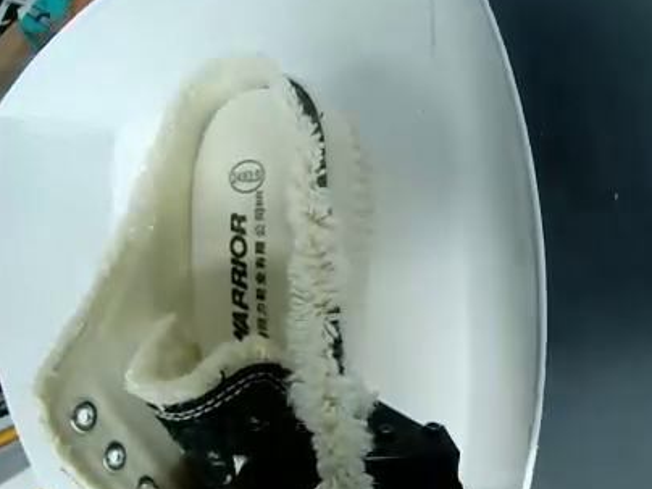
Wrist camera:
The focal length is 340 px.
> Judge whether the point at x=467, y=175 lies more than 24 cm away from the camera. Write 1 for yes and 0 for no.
0
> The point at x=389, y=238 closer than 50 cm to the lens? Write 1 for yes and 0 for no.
1
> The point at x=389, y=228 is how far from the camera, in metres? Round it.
Relative to the camera, the point at x=389, y=228 sits at a depth of 0.20 m.
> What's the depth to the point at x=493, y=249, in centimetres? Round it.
Relative to the camera, the point at x=493, y=249 sits at a depth of 19 cm.
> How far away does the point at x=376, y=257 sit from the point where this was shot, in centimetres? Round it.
Along the camera's viewing axis, the point at x=376, y=257 is 20 cm out.
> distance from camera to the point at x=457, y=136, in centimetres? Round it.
Looking through the camera, the point at x=457, y=136 is about 19 cm away.
